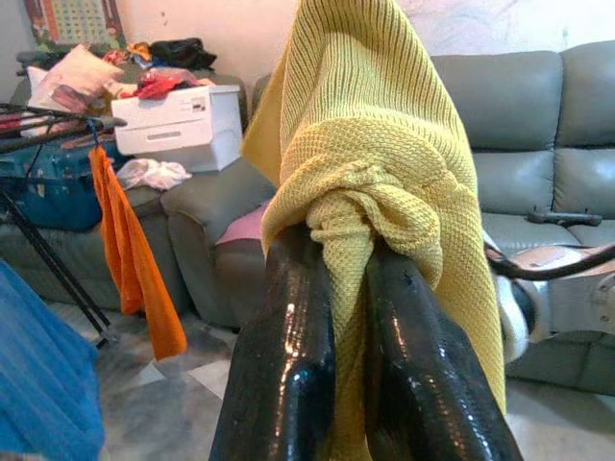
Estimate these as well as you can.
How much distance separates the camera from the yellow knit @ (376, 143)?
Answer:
approx. 3.2 in
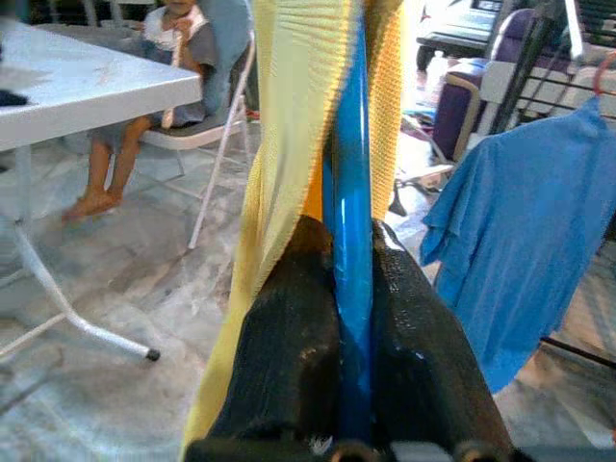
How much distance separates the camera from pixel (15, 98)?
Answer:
approx. 19.9 in
